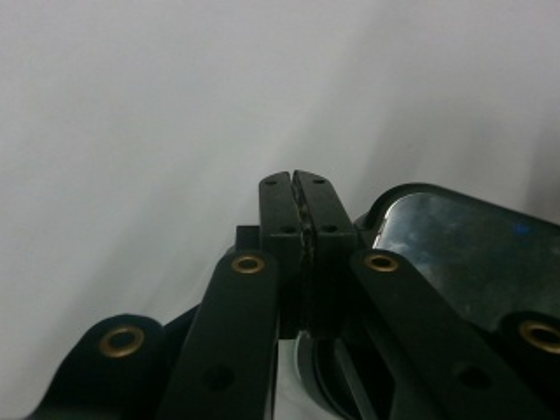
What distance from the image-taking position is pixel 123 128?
0.201 meters

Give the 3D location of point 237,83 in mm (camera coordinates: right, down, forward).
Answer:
(-27, -78, 233)

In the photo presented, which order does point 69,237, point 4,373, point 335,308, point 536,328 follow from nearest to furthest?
1. point 536,328
2. point 335,308
3. point 4,373
4. point 69,237

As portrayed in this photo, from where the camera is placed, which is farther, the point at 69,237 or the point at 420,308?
the point at 69,237

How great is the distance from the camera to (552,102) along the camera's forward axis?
0.315 metres

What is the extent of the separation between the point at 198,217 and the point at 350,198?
9.1cm

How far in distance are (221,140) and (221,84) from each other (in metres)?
0.039

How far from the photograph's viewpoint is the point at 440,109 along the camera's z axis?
0.276m

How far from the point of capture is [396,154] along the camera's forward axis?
250mm

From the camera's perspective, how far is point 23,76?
0.194 metres

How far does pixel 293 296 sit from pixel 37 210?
0.484 ft

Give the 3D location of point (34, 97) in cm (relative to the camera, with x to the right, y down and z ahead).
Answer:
(-12.9, -5.9, 19.2)

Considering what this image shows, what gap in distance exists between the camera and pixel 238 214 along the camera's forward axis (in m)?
0.204

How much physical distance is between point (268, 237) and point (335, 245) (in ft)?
0.050

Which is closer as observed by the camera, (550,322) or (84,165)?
(550,322)

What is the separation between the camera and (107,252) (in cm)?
17.7

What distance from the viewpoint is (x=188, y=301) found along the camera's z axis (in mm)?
181
